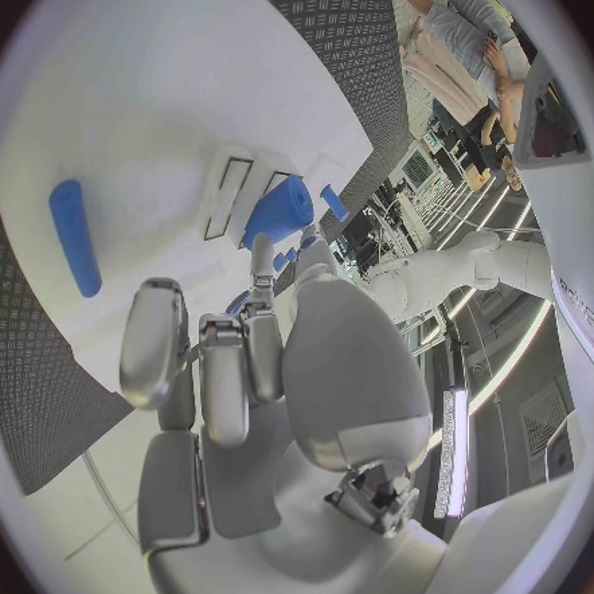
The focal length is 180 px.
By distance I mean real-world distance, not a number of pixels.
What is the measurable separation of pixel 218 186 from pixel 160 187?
34mm

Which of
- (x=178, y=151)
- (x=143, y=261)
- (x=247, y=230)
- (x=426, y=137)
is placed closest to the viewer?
(x=178, y=151)

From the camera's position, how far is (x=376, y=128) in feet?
0.68

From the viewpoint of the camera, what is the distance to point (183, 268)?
135 mm

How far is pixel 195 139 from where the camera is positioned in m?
0.07

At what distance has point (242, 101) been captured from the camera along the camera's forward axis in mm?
72

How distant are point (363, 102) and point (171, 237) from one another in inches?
8.18

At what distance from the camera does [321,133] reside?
5.49 inches

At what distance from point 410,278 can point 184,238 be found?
38.1cm

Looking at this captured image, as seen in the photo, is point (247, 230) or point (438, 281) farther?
point (438, 281)

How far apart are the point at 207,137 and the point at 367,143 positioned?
0.797ft

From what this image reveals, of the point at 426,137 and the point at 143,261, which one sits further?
the point at 426,137

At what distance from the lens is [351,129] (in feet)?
0.55

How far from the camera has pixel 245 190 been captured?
0.11 metres

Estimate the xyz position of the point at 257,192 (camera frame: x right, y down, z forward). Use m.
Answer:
(-0.028, -0.060, 0.120)

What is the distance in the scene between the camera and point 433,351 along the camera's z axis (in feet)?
6.86

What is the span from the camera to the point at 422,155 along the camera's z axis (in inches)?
59.89

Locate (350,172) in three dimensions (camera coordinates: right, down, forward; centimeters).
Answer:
(8.6, -16.0, 25.9)

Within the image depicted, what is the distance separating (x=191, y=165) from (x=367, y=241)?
5.613 feet

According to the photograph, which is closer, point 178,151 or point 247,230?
point 178,151

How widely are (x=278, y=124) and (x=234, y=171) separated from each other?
44 millimetres

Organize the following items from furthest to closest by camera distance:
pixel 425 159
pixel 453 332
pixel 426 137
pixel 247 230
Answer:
pixel 426 137, pixel 425 159, pixel 453 332, pixel 247 230

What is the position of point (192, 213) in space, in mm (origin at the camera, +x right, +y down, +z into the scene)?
(-70, -45, 104)
